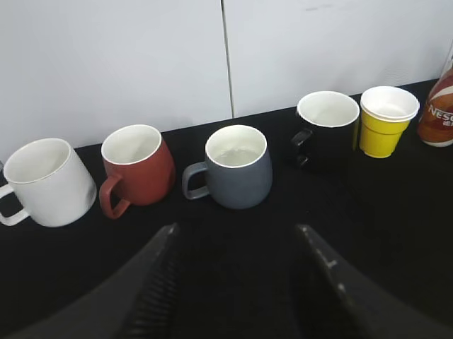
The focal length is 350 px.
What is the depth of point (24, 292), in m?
0.406
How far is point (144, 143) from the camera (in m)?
0.501
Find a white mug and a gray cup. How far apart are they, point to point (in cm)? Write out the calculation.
White mug: pixel (46, 180), depth ~ 42.7 cm
Gray cup: pixel (237, 173), depth ~ 41.8 cm
Gap across the image ~ 23.2 cm
Depth gap = 42.7 - 41.8 = 0.9 cm
Distance = sqrt(gap across the image**2 + depth gap**2) = sqrt(23.2**2 + 0.9**2) = 23.2 cm
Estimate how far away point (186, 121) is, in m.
0.610
